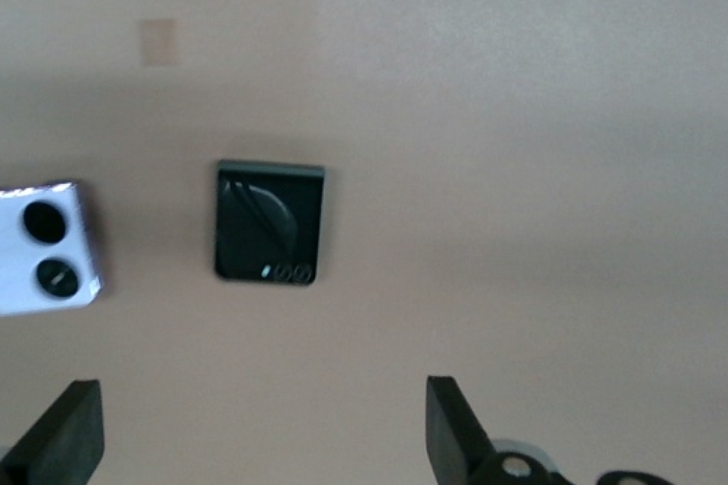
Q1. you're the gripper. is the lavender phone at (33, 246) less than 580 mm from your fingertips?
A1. Yes

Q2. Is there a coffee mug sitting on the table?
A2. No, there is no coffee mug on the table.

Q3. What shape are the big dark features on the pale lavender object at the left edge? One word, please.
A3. Circles

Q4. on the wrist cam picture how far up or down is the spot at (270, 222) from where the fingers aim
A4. Looks like 16 mm up.

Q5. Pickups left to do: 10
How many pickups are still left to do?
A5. 10 pickups

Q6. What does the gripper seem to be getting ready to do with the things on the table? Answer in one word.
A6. Grasping

